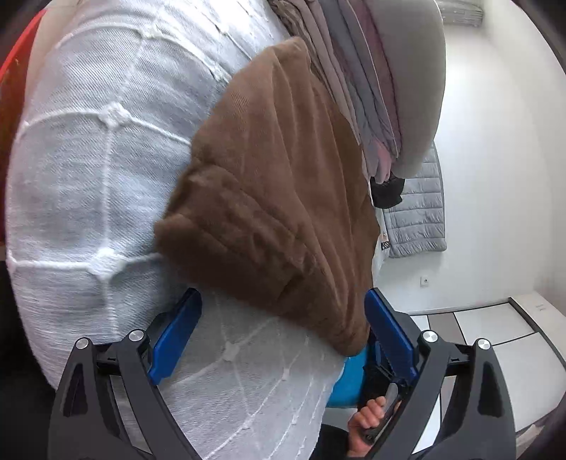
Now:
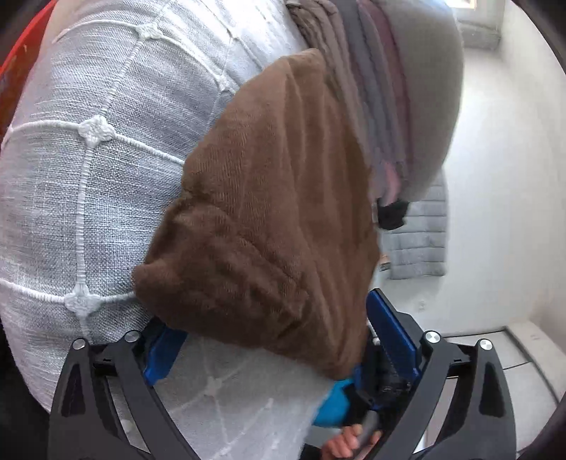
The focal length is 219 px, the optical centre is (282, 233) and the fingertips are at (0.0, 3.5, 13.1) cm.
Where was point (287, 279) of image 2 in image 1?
[286, 230]
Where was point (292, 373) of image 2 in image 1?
[304, 345]
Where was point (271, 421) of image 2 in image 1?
[289, 393]
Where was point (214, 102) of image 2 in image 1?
[211, 91]
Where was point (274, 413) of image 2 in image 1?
[291, 385]
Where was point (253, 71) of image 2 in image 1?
[242, 62]
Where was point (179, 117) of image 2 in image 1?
[183, 104]
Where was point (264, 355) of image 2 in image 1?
[276, 323]
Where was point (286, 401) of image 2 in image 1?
[301, 374]
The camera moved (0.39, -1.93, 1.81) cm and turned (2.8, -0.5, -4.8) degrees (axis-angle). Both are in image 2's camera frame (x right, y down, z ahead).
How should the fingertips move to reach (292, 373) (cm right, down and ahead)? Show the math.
Match in image 1: (304, 345)
Lens distortion: too large to triangulate
Estimated depth ≈ 24.5 cm
Right of the camera ≈ 1.3 cm
Down from the camera ≈ 18.5 cm
Offset = (right, down, depth) - fingertips = (1.3, 18.5, 24.5) - (0.0, 3.5, 13.1) = (1.3, 15.0, 11.4) cm
Is that point where the fingertips would close? no
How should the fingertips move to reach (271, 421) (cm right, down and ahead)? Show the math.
Match in image 1: (289, 393)
Lens distortion: too large to triangulate
Estimated depth ≈ 19.7 cm
Right of the camera ≈ -1.3 cm
Down from the camera ≈ 23.5 cm
Offset = (right, down, depth) - fingertips = (-1.3, 23.5, 19.7) - (0.0, 3.5, 13.1) = (-1.3, 20.0, 6.6) cm
Is that point where the fingertips would close? no
